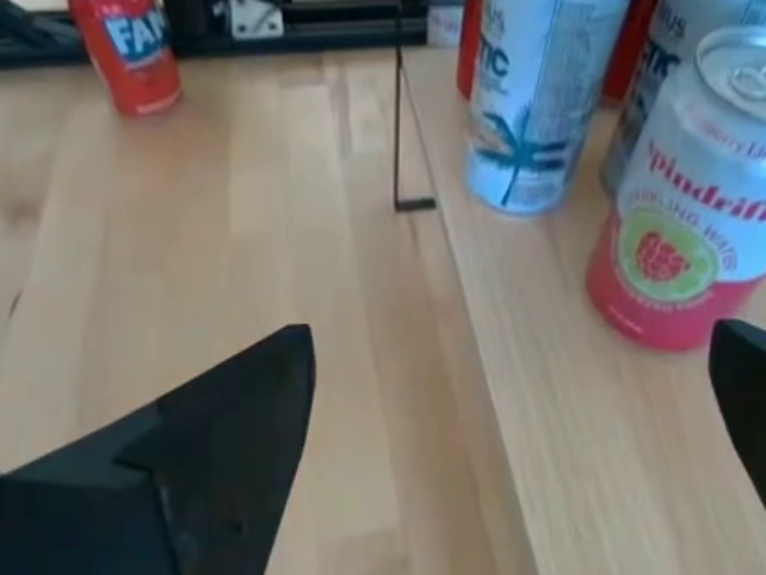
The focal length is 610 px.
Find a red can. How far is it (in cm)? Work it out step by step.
Position in the image: (118, 13)
Endpoints: (88, 48), (165, 19)
Apparent span = √((165 − 88)² + (48 − 19)²) = 82 px
Actual span ≈ 6.4 cm
Distance = focal length × actual span ÷ apparent span = 610 × 6.4 ÷ 82 = 47.6 cm
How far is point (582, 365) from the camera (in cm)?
25.3
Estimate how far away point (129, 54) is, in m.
0.490
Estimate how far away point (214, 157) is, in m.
0.519
